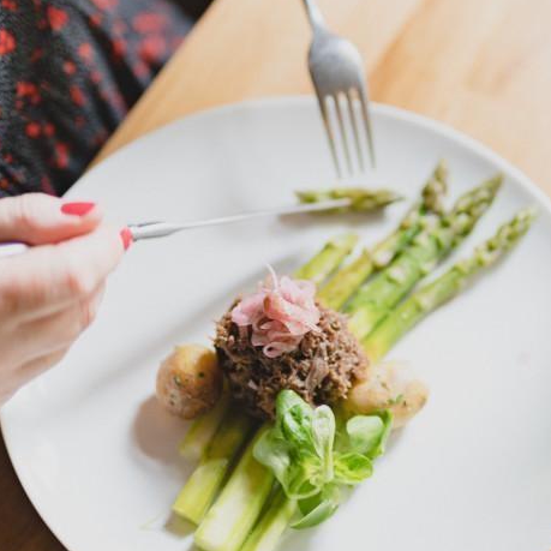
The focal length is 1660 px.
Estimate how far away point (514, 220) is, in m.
0.767
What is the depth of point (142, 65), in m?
0.928
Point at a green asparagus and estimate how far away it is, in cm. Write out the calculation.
Pixel: (222, 406)
Opposite edges: (183, 455), (346, 234)
Apparent size = √((346 - 183)² + (455 - 234)²) = 275 px
Actual size ≈ 12.6 cm
Distance from the camera = focal length · actual size / apparent size = 1660 · 12.6 / 275 = 76.1 cm
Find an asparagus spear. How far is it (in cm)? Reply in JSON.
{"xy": [377, 348], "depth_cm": 74.1}
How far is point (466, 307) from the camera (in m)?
0.758
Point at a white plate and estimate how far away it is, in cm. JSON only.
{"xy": [427, 475], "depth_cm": 71.1}
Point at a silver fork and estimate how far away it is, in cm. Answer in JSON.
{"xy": [339, 91], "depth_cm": 78.7}
